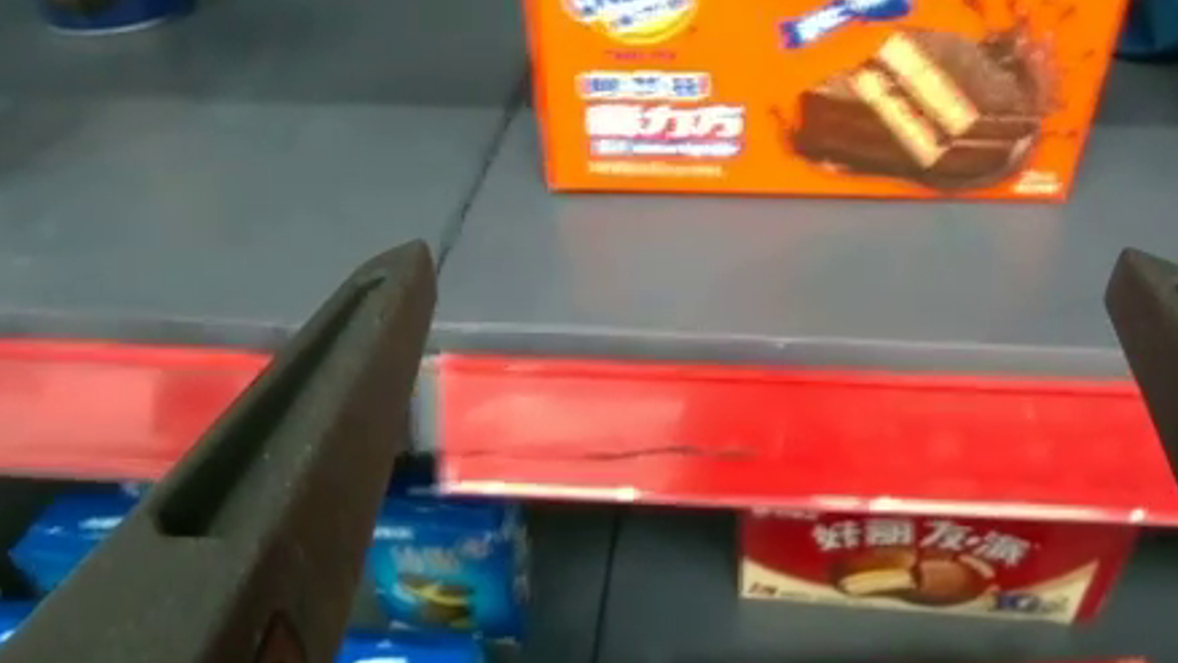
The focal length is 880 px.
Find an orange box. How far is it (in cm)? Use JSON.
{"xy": [822, 17], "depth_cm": 27.4}
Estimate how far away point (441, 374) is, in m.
0.252
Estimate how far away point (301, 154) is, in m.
0.329
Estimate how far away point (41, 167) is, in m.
0.320
